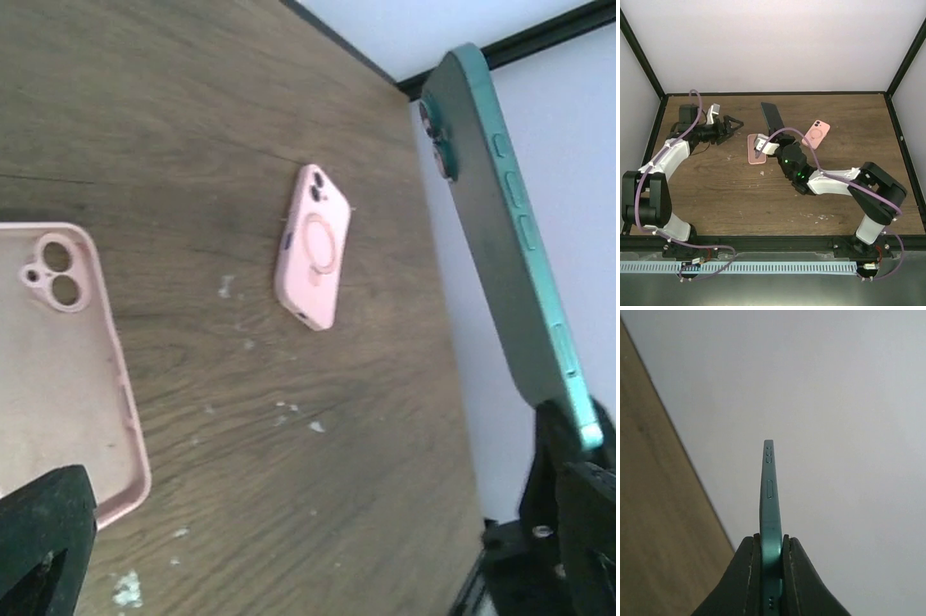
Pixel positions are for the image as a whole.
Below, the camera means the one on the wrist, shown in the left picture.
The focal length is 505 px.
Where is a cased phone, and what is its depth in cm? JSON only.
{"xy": [314, 244], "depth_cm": 45.8}
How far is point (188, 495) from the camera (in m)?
0.307
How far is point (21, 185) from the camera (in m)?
0.250
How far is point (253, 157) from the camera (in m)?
0.419
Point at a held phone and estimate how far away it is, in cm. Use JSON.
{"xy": [507, 244], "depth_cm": 16.9}
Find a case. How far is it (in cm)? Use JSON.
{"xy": [32, 360], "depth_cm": 23.8}
